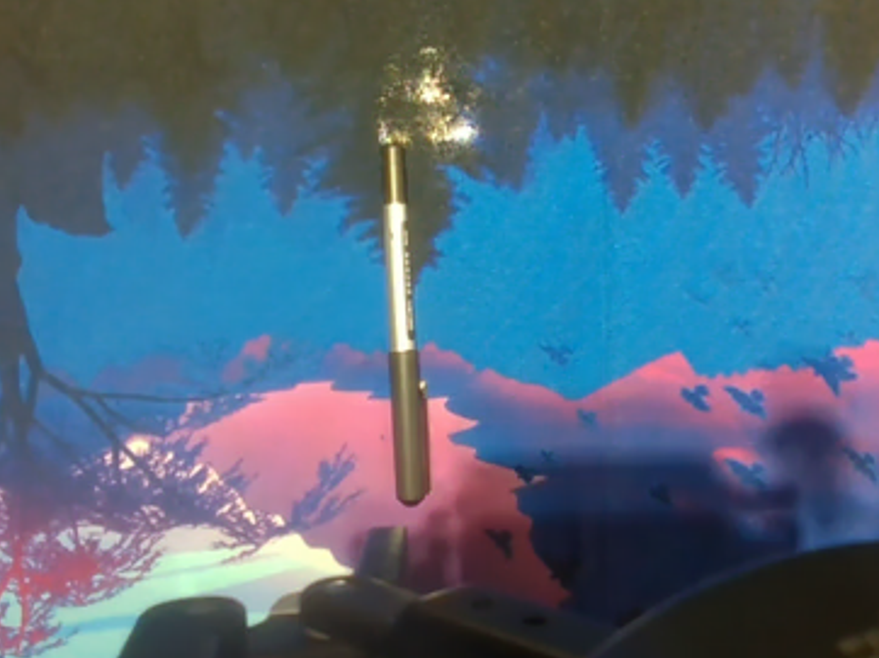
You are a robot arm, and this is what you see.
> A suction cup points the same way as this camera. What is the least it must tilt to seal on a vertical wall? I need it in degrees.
~86 degrees.
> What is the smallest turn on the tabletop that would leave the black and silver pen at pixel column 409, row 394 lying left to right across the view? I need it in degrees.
~85 degrees.
